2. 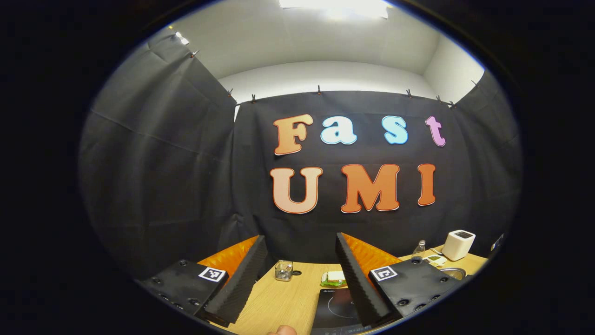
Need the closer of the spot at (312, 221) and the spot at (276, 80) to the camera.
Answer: Between the spot at (276, 80) and the spot at (312, 221), the nearer to the camera turns out to be the spot at (312, 221).
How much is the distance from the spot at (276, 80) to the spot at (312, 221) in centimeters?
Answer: Between the spot at (276, 80) and the spot at (312, 221), the distance is 269.9 cm.
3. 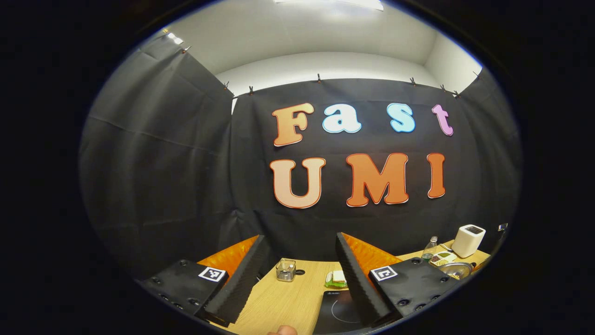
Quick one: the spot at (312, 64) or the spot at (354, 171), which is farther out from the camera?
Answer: Seen from the camera, of the spot at (354, 171) and the spot at (312, 64) the further one is the spot at (312, 64).
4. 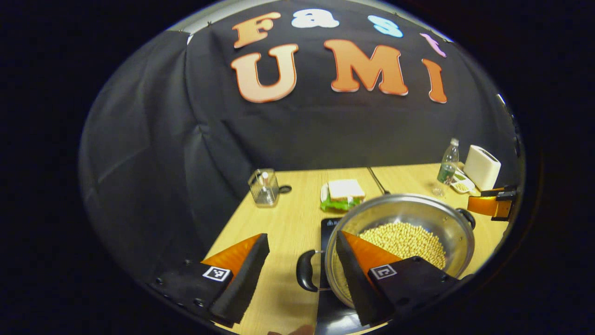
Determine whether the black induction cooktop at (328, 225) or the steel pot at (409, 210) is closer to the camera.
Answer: Weighing the black induction cooktop at (328, 225) against the steel pot at (409, 210) for camera distance, the nearer is the steel pot.
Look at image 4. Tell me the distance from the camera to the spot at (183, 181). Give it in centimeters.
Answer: Looking through the camera, the spot at (183, 181) is about 50.0 cm away.
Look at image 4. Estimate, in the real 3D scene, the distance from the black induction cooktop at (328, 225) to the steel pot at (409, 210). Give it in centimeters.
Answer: Straight-line distance, the black induction cooktop at (328, 225) to the steel pot at (409, 210): 18.7 cm.
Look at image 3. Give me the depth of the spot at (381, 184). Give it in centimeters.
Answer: Seen from the camera, the spot at (381, 184) lies at a depth of 70.9 cm.
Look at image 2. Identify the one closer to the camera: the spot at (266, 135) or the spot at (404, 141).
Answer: Of the spot at (266, 135) and the spot at (404, 141), the camera is closer to the spot at (404, 141).
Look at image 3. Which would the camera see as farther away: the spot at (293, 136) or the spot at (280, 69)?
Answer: Between the spot at (280, 69) and the spot at (293, 136), the one that lies farther from the camera is the spot at (280, 69).
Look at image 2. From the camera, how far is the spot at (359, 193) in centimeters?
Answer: The photo places the spot at (359, 193) at a depth of 79.7 cm.
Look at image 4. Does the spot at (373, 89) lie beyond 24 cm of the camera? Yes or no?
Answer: yes
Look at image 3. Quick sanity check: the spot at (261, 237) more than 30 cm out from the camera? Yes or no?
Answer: no
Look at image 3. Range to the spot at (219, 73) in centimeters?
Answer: The z-distance from the camera to the spot at (219, 73) is 254.8 cm.
